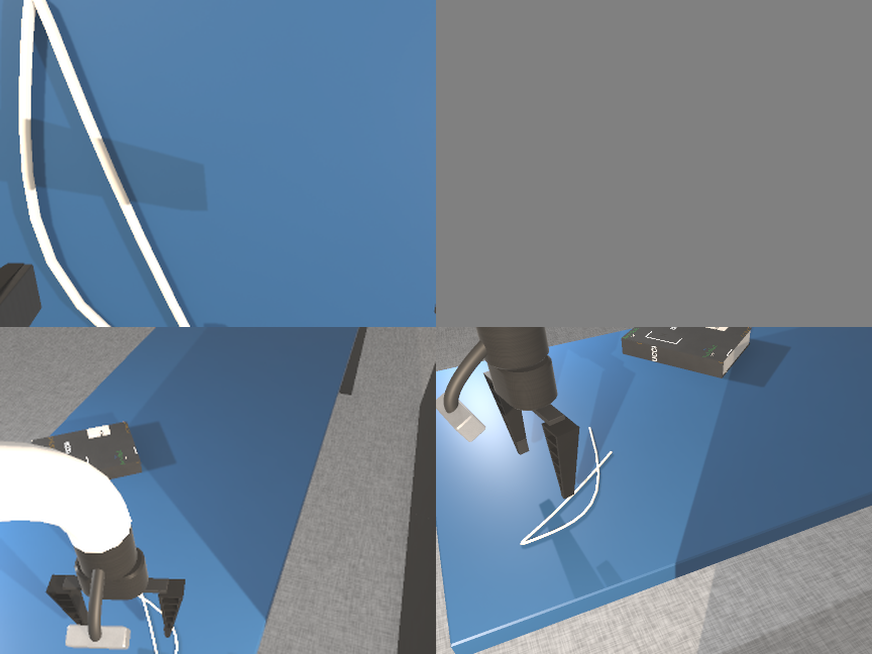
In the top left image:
Can you estimate how far the point at (56, 178) is from the point at (339, 266)? I need it in centimeters. Reply in plain English.
Answer: The direct distance between the point at (339, 266) and the point at (56, 178) works out to 10 cm.
what is distance between the point at (308, 256) and the point at (283, 1)
I need it in centimeters. Reply in plain English.
Answer: Straight-line distance, the point at (308, 256) to the point at (283, 1): 8 cm.
Estimate the depth separation of the point at (308, 256) relative to the point at (283, 1). I need it in centimeters. Reply in plain English.
Answer: The depth gap between the point at (283, 1) and the farther point at (308, 256) is 2 cm.
So how far away from us is the point at (339, 266) in this picture? I need it in centimeters. Reply in plain English.
Answer: From where the picture was taken, the point at (339, 266) is about 16 cm away.
Give the depth of the point at (424, 212) relative to the camera. I need it in centimeters. Reply in plain English.
Answer: From where the picture was taken, the point at (424, 212) is about 15 cm away.
How far off is the point at (67, 28) from whoever took this picture? I need it in centimeters. Reply in plain English.
Answer: The point at (67, 28) is at a depth of 14 cm.
What distance separates the point at (311, 306) from the camera? I need it in centimeters. Reply in plain English.
Answer: From the viewpoint of this photo, the point at (311, 306) is 16 cm away.
